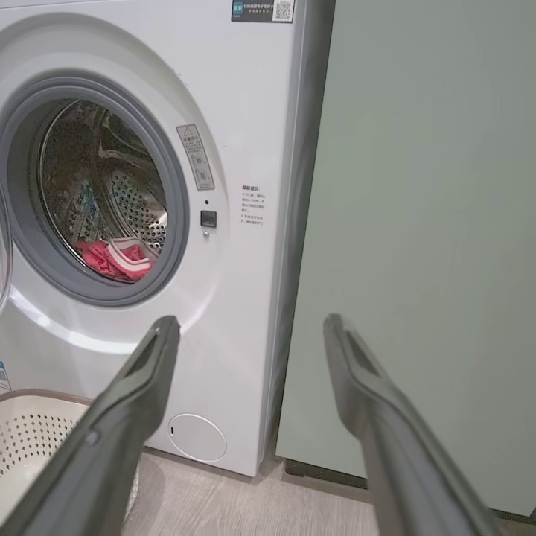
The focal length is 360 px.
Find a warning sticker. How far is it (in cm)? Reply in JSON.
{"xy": [187, 132], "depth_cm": 47.8}
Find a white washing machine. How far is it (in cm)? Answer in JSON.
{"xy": [135, 103], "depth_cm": 48.6}
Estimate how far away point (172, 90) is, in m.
0.459
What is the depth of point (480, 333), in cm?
48.1
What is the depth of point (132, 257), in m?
0.677
